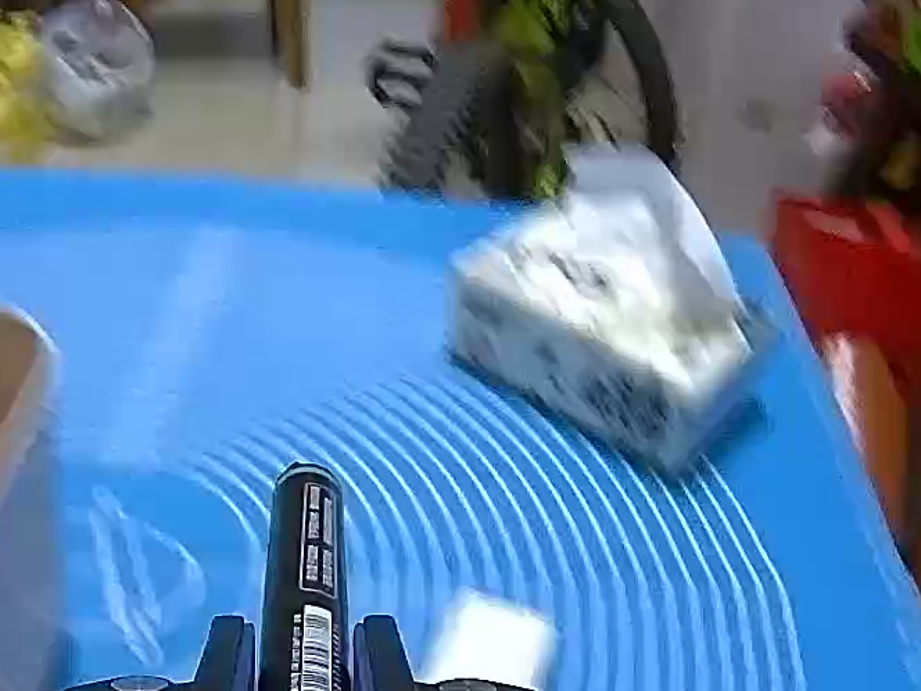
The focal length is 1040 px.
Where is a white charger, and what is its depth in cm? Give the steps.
Position in the image: (493, 633)
Opposite edges: (431, 633), (558, 645)
Size in pixels = √((558 - 431)² + (645 - 633)²) = 128 px
Actual size ≈ 4.3 cm
Distance from the camera = focal length × actual size / size in pixels = 1040 × 4.3 / 128 = 34.9 cm
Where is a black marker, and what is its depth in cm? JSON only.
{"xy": [305, 584], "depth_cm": 13.6}
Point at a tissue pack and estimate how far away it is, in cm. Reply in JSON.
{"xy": [617, 321], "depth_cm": 43.8}
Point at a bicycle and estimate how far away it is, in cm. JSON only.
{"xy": [520, 15], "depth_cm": 99.6}
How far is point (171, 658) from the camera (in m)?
0.355
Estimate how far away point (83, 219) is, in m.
0.613
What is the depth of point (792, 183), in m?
1.400
